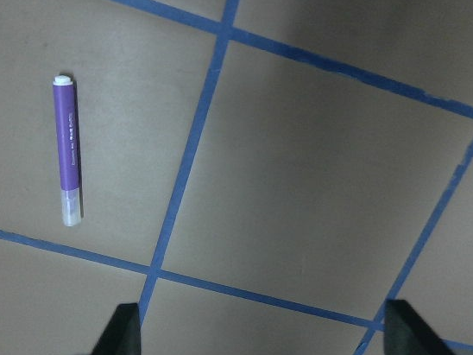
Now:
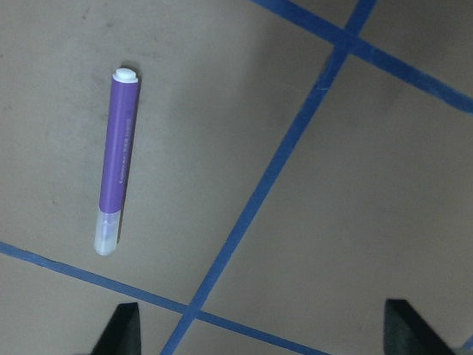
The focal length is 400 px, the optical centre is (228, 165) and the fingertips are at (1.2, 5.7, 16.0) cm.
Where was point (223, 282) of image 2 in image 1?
[174, 242]
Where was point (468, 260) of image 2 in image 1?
[376, 198]
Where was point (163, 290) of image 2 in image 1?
[126, 254]
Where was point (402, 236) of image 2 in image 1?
[313, 183]
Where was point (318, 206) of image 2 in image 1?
[237, 165]
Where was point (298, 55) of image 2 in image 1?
[190, 47]
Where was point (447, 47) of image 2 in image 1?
[305, 23]
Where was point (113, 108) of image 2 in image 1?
[57, 106]
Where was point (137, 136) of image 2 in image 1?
[81, 127]
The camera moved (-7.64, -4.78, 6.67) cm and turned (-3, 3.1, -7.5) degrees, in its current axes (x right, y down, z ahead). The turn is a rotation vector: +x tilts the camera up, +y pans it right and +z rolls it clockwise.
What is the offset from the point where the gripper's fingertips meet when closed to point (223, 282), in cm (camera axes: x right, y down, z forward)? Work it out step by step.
Match in image 1: (174, 242)
Lens distortion: small
Without the rotation = (174, 242) rotated by (3, -3.1, 7.5) degrees = (144, 212)
Disparity in x = 144 - 223 = -79 px
Pixels from centre = 144 - 228 = -84 px
Depth = (focal length × move right - pixels from centre × move ahead) / disparity = (400 × (-7.64) - (-84) × 6.67) / (-79) = (-3056 - (-560.28)) / (-79) = -2495.72 / (-79) = 31.6 cm
Right of the camera = (x - centre x) × depth / focal length = (223 - 228) × 31.6 / 400 = -0.4 cm
Down from the camera = (y - centre y) × depth / focal length = (282 - 165) × 31.6 / 400 = 9.2 cm
From the fingertips = (right, down, depth) - fingertips = (-0.4, 9.2, 31.6) - (1.2, 5.7, 16.0) = (-1.6, 3.5, 15.6) cm
Between the fingers? no
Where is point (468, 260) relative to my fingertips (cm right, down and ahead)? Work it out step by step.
Match in image 1: (376, 198)
Lens distortion: small
Without the rotation = (376, 198) rotated by (3, -3.1, 7.5) degrees = (347, 194)
Disparity in x = 347 - 468 = -121 px
Pixels from centre = 347 - 228 = 119 px
Depth = (focal length × move right - pixels from centre × move ahead) / disparity = (400 × (-7.64) - 119 × 6.67) / (-121) = (-3056 - 793.73) / (-121) = -3849.73 / (-121) = 31.8 cm
Right of the camera = (x - centre x) × depth / focal length = (468 - 228) × 31.8 / 400 = 19.1 cm
Down from the camera = (y - centre y) × depth / focal length = (260 - 165) × 31.8 / 400 = 7.6 cm
From the fingertips = (right, down, depth) - fingertips = (19.1, 7.6, 31.8) - (1.2, 5.7, 16.0) = (17.9, 1.9, 15.8) cm
Between the fingers? no
